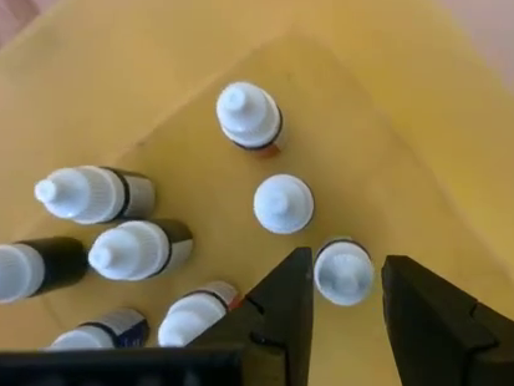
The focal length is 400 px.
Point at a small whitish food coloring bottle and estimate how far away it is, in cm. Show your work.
Pixel: (4, 274)
Opposite edges: (4, 244), (14, 299)
Span in pixels = √((14 - 4)² + (299 - 244)²) = 56 px
True span ≈ 1.7 cm
Distance from the camera = focal length · true span / span in pixels = 400 · 1.7 / 56 = 12.1 cm
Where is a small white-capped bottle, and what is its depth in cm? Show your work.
Pixel: (92, 194)
Opposite edges: (95, 166), (95, 223)
Span in pixels = 223 - 166 = 57 px
True span ≈ 1.7 cm
Distance from the camera = focal length · true span / span in pixels = 400 · 1.7 / 57 = 11.9 cm
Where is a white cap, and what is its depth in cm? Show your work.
Pixel: (283, 194)
Opposite edges: (254, 204), (313, 204)
Span in pixels = 313 - 254 = 59 px
True span ≈ 1.6 cm
Distance from the camera = focal length · true span / span in pixels = 400 · 1.6 / 59 = 10.8 cm
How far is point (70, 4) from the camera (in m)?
0.15
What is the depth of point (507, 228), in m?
0.15
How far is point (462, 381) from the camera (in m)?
0.06
